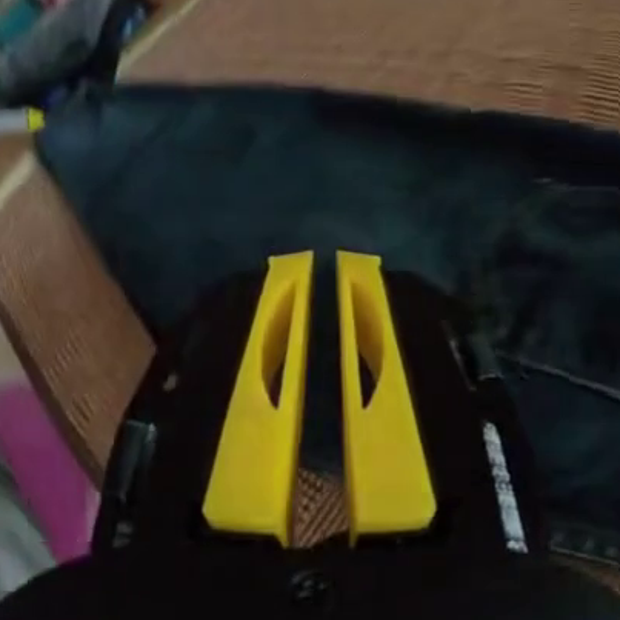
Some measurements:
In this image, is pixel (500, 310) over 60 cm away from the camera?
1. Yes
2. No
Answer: 2.
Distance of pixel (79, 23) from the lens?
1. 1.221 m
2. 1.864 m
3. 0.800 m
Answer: 3.
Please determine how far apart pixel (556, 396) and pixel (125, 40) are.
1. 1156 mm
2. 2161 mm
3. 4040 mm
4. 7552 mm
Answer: 1.
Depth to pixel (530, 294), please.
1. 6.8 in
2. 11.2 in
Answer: 2.
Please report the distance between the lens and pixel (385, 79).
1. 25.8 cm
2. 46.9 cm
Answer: 2.
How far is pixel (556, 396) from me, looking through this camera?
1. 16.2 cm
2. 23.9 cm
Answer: 2.
